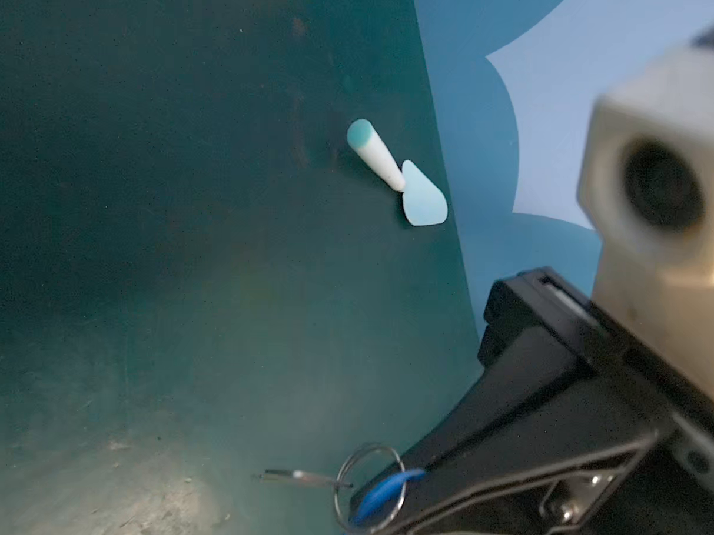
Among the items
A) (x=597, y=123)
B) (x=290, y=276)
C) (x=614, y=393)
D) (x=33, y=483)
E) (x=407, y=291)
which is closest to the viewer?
(x=597, y=123)

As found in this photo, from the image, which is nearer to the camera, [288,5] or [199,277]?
[199,277]

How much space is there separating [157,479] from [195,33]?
245 millimetres

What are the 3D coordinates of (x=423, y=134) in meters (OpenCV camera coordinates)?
(0.092, -0.161, 0.556)

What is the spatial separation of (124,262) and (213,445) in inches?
4.10

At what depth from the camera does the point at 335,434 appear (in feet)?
1.016

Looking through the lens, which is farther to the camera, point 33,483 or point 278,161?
point 278,161

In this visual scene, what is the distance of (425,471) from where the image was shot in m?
0.100

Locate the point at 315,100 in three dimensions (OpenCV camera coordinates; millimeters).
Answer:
(-34, -129, 367)

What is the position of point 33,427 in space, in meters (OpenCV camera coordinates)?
(-0.131, 0.062, 0.166)

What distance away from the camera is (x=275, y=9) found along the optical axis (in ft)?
1.131

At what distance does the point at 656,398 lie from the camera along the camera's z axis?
97 millimetres

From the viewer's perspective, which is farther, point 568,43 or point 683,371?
point 568,43

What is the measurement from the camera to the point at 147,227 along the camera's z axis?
8.80 inches

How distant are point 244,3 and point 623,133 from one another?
0.313 meters

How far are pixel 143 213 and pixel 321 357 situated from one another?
0.499 ft

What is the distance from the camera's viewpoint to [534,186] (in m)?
0.598

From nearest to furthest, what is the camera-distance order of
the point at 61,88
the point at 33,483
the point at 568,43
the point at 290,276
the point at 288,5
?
the point at 33,483 → the point at 61,88 → the point at 290,276 → the point at 288,5 → the point at 568,43

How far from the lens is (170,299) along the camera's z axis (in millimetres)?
225

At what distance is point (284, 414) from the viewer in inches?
10.65

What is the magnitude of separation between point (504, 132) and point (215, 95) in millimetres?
460

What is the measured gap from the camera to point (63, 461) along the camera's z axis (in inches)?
6.71

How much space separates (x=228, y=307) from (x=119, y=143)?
0.095 metres
